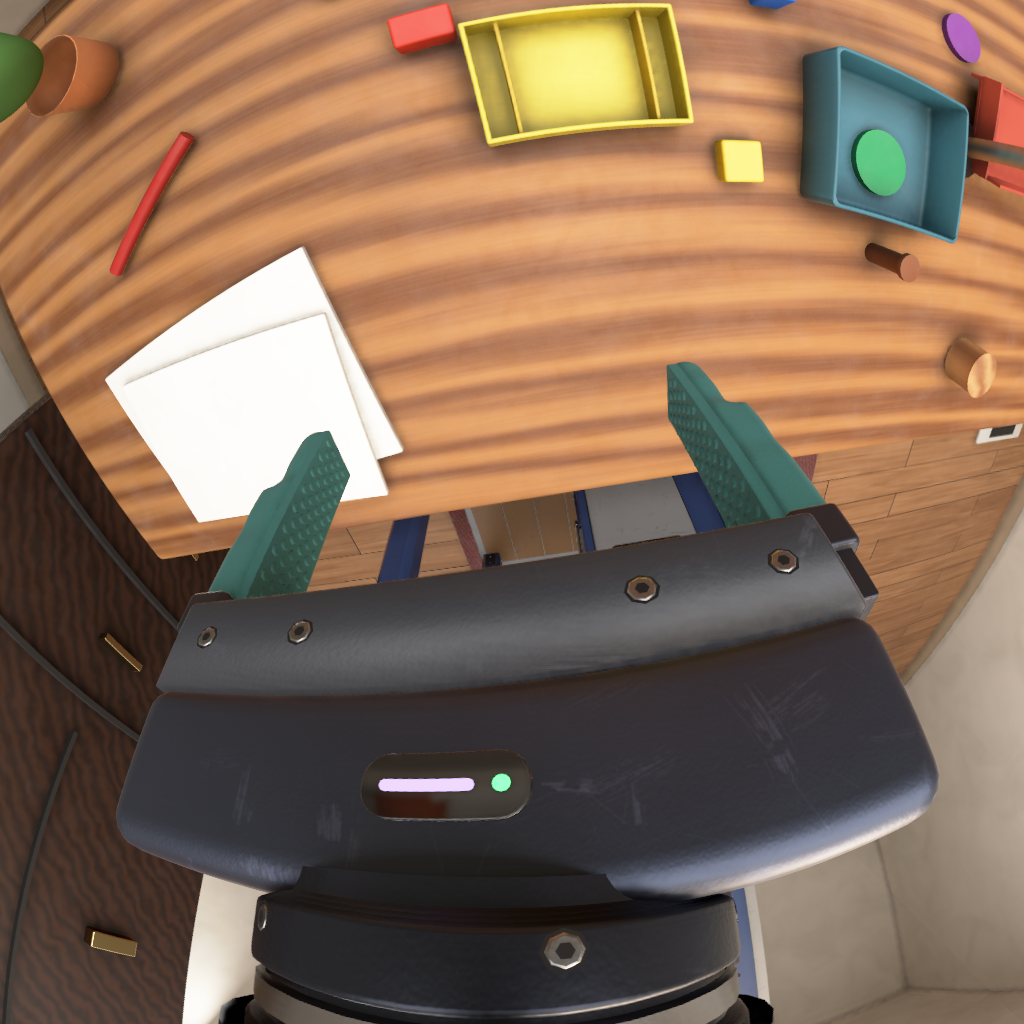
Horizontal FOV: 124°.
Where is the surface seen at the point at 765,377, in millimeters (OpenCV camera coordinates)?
(250, -133, 408)

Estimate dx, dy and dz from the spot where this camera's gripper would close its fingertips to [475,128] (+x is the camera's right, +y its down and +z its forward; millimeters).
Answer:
(-23, -259, 124)

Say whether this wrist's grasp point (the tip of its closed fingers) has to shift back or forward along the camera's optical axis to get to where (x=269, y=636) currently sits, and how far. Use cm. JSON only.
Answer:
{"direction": "back", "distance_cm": 8.4}

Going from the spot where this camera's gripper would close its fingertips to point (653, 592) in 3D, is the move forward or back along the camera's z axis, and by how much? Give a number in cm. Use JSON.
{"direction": "back", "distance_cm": 9.1}

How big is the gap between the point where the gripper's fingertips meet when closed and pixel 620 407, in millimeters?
313

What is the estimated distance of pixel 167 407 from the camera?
402 mm

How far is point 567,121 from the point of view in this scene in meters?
0.264

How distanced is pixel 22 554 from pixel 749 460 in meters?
1.056

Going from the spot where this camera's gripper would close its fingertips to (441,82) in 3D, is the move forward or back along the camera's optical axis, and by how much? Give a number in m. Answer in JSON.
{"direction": "forward", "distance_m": 0.097}

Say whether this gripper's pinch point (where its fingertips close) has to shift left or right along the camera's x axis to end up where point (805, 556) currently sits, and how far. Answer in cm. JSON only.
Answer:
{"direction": "right", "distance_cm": 4.6}

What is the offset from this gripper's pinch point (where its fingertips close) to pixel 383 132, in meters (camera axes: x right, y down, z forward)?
(-0.094, -0.261, 0.122)

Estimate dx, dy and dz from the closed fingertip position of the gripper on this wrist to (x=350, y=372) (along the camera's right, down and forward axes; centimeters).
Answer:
(-14.2, -9.7, 25.1)

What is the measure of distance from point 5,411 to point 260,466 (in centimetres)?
162.4

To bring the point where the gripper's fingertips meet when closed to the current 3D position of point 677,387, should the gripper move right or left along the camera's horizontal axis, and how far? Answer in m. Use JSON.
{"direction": "right", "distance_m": 0.053}

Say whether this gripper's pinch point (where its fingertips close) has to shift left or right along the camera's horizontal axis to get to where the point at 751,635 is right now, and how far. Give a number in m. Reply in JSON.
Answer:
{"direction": "right", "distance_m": 0.034}

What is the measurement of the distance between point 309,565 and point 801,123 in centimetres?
46.6

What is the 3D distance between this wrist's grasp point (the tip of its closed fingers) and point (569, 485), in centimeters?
35.3

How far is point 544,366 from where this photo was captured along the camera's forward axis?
0.409 m

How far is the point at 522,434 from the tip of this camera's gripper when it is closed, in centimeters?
31.0

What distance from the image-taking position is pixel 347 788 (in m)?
0.045
